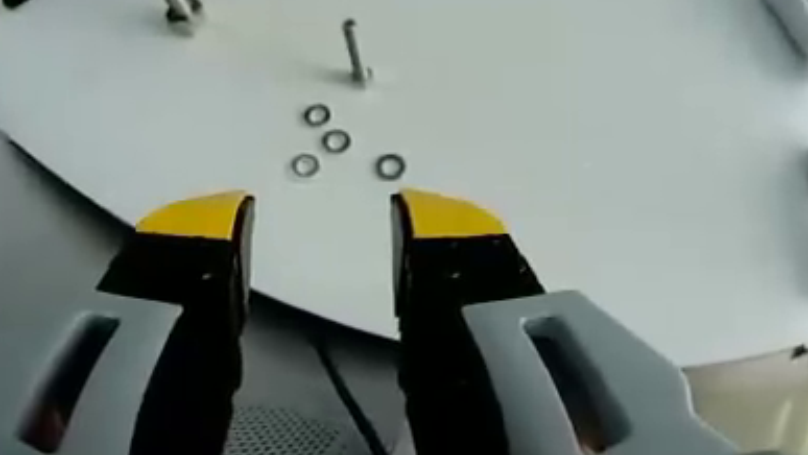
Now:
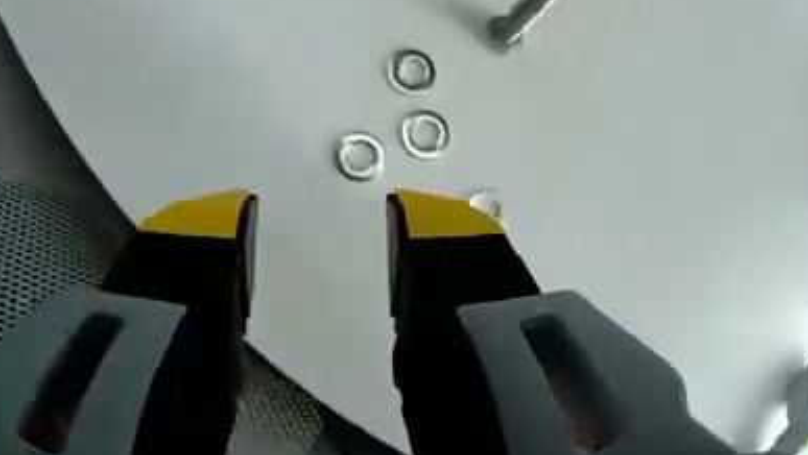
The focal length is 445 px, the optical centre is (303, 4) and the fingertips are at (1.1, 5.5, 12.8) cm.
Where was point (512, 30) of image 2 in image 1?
[362, 72]
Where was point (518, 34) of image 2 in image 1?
[366, 73]
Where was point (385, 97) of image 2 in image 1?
[306, 133]
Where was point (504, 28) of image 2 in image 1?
[357, 73]
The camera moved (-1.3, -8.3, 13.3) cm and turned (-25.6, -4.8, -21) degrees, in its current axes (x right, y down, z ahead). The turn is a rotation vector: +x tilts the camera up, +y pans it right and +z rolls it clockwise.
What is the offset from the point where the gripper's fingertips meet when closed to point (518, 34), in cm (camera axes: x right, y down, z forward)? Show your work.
Match in image 1: (366, 73)
Lens distortion: large, but it mostly cancels out here
Without the rotation = (366, 73) rotated by (25.6, 4.8, 21) degrees = (413, -100)
Disparity in y = -100 − 34 = -134 px
Pixels from centre = -100 − 4 = -104 px
Depth = (focal length × move down − pixels from centre × move ahead) ÷ disparity = (445 × (-8.3) − (-104) × 13.3) ÷ (-134) = (-3693.5 − (-1383.2)) ÷ (-134) = -2310.3 ÷ (-134) = 17.2 cm
Right of the camera ≈ 9.1 cm
Down from the camera ≈ 1.2 cm
From the fingertips = (right, down, depth) − fingertips = (9.1, 1.2, 17.2) − (1.1, 5.5, 12.8) = (8.0, -4.3, 4.4) cm
If I closed now, would that point be between the fingertips? no
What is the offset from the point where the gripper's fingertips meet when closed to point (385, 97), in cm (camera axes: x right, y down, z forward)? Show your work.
Match in image 1: (306, 133)
Lens distortion: small
Without the rotation = (306, 133) rotated by (25.6, 4.8, 21) degrees = (333, -66)
Disparity in y = -66 − 97 = -163 px
Pixels from centre = -66 − 4 = -70 px
Depth = (focal length × move down − pixels from centre × move ahead) ÷ disparity = (445 × (-8.3) − (-70) × 13.3) ÷ (-163) = (-3693.5 − (-931)) ÷ (-163) = -2762.5 ÷ (-163) = 16.9 cm
Right of the camera = (x − centre x) × depth ÷ focal length = (385 − 303) × 16.9 ÷ 445 = 3.1 cm
Down from the camera = (y − centre y) × depth ÷ focal length = (97 − 4) × 16.9 ÷ 445 = 3.5 cm
From the fingertips = (right, down, depth) − fingertips = (3.1, 3.5, 16.9) − (1.1, 5.5, 12.8) = (2.0, -2.0, 4.1) cm
If I closed now, would that point be between the fingertips? no
